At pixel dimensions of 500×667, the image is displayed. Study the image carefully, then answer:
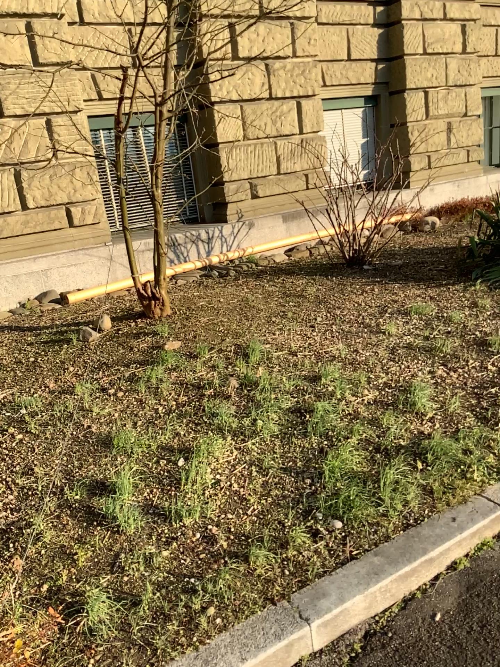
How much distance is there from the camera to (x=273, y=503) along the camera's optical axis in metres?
2.38

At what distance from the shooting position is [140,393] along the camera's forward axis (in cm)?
340

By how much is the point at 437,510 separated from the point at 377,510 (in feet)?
0.80

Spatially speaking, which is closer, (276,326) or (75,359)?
(75,359)

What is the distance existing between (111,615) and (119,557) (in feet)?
0.91

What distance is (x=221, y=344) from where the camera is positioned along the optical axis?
410cm

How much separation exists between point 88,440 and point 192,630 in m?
1.38

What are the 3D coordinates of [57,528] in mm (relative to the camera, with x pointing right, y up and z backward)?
(-786, -832, -2262)

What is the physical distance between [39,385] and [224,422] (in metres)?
1.48

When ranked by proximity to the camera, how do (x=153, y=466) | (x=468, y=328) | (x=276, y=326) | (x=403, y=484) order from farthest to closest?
(x=276, y=326), (x=468, y=328), (x=153, y=466), (x=403, y=484)

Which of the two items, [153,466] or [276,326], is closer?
[153,466]

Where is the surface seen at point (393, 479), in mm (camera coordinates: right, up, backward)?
(630, -668, -2402)

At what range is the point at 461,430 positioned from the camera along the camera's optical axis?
2.73 metres

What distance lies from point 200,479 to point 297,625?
893mm

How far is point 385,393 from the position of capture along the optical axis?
3.17 meters

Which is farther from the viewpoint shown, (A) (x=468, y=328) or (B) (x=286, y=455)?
(A) (x=468, y=328)

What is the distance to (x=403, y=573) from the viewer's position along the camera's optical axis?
1.95 metres

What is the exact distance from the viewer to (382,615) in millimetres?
1903

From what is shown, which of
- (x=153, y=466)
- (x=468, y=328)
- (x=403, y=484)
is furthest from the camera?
(x=468, y=328)

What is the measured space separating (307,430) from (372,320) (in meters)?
1.81

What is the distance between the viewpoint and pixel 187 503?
2393mm

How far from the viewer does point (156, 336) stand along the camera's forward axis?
172 inches

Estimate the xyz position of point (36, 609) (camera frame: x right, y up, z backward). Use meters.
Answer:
(-0.72, -0.97, -1.88)
